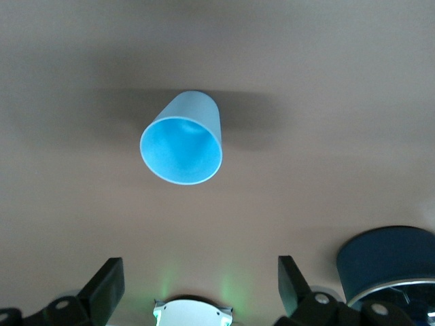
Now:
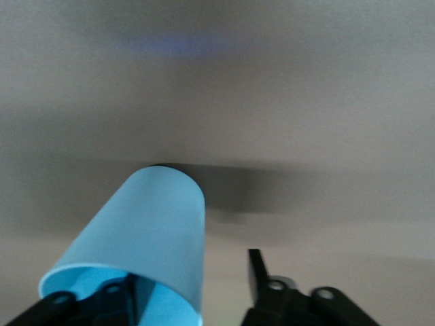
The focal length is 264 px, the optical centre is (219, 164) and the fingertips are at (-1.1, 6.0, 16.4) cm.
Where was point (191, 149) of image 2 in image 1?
[211, 79]
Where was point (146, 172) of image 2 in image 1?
[185, 93]
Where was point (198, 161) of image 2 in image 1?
[215, 87]
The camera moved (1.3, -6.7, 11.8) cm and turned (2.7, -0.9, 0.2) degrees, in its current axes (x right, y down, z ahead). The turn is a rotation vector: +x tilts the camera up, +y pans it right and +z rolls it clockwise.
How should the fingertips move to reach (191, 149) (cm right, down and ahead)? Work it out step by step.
Match in image 1: (211, 79)
Lens distortion: small
With the camera's turn undone = (211, 79) rotated by (-2.7, 0.9, -0.2) degrees = (215, 93)
Shift in y = 93 - 149 = -56 px
Pixels from centre = 93 - 164 = -71 px
Depth = (focal length · move down - pixels from centre · move ahead) / shift = (264 · (-6.7) - (-71) · 11.8) / (-56) = (-1768.8 - (-837.8)) / (-56) = -931 / (-56) = 16.6 cm
Right of the camera = (x - centre x) · depth / focal length = (191 - 219) · 16.6 / 264 = -1.8 cm
Down from the camera = (y - centre y) · depth / focal length = (149 - 164) · 16.6 / 264 = -0.9 cm
From the fingertips = (right, down, depth) - fingertips = (-1.8, -0.9, 16.6) - (-1.1, 6.0, 16.4) = (-0.7, -6.9, 0.2) cm
Between the fingers? no
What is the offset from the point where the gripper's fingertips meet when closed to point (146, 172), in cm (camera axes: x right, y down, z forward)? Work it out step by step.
Match in image 1: (185, 93)
Lens distortion: small
With the camera's turn undone = (185, 93) rotated by (-2.7, 0.9, -0.2) degrees = (189, 106)
Shift in y = 106 - 172 = -66 px
Pixels from centre = 106 - 164 = -58 px
Depth = (focal length · move down - pixels from centre · move ahead) / shift = (264 · (-6.7) - (-58) · 11.8) / (-66) = (-1768.8 - (-684.4)) / (-66) = -1084.4 / (-66) = 16.4 cm
Right of the camera = (x - centre x) · depth / focal length = (146 - 219) · 16.4 / 264 = -4.5 cm
Down from the camera = (y - centre y) · depth / focal length = (172 - 164) · 16.4 / 264 = 0.5 cm
From the fingertips = (right, down, depth) - fingertips = (-4.5, 0.5, 16.4) - (-1.1, 6.0, 16.4) = (-3.4, -5.5, 0.0) cm
Between the fingers? no
